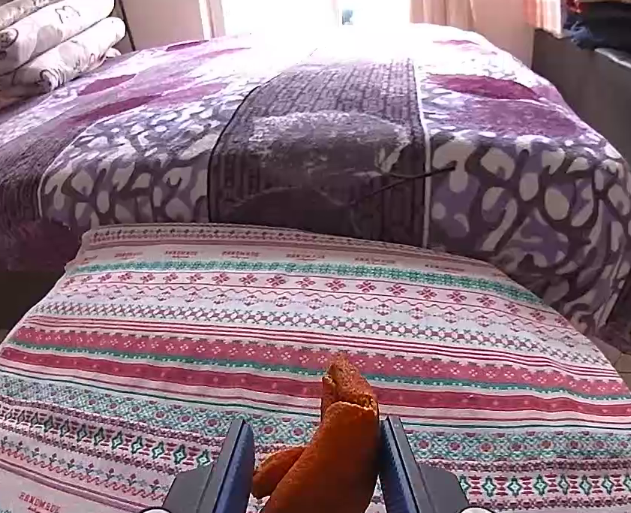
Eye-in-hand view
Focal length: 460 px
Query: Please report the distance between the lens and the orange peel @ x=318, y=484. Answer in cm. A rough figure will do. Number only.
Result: 10
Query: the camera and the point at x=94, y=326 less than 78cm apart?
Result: Yes.
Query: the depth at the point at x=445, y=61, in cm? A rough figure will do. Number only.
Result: 91
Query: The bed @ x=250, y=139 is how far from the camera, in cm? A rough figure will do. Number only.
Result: 56
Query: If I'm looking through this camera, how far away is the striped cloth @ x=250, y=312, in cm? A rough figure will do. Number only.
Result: 40
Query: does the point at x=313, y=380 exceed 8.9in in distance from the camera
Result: Yes.
